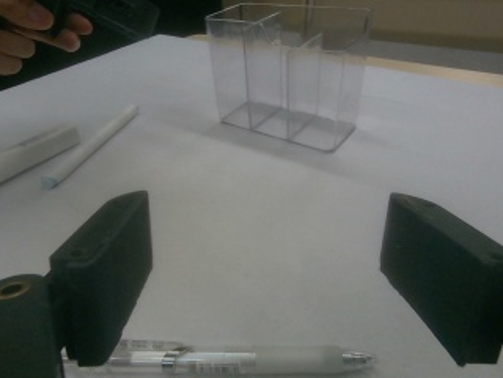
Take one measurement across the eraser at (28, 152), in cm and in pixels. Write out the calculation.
Physical span ≈ 2.4 cm
Opposite edges: (23, 140), (34, 165)
Apparent span = sqrt((34 - 23)^2 + (165 - 140)^2) = 27 px
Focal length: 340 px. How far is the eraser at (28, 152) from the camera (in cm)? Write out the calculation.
Distance = focal length * physical span / apparent span = 340 * 2.4 / 27 = 30.2 cm
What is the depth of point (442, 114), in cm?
33.2
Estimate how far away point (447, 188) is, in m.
0.25
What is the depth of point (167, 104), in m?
0.41
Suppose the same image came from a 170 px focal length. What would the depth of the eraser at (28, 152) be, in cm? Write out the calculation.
Distance = focal length * physical span / apparent span = 170 * 2.4 / 27 = 15.1 cm
